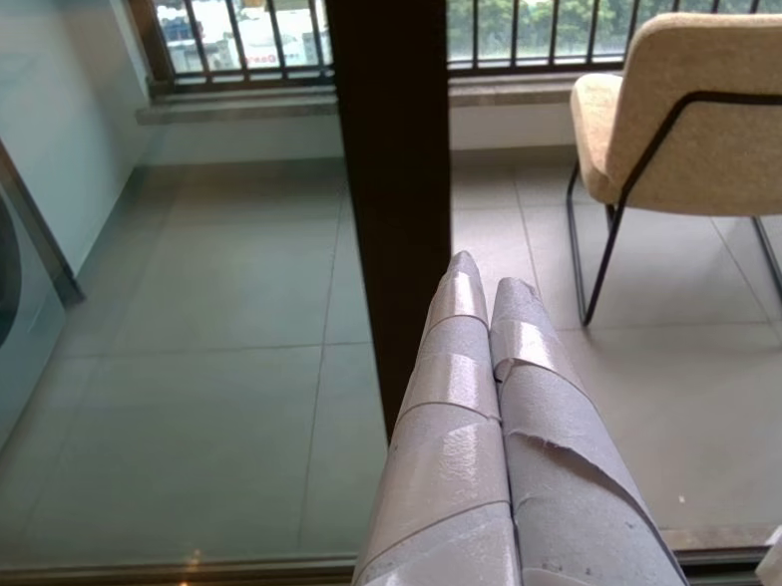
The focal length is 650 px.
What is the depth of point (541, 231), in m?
2.022
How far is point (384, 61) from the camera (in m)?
0.484
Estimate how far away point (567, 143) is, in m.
2.247
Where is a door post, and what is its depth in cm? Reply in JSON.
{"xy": [391, 189], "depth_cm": 56.1}
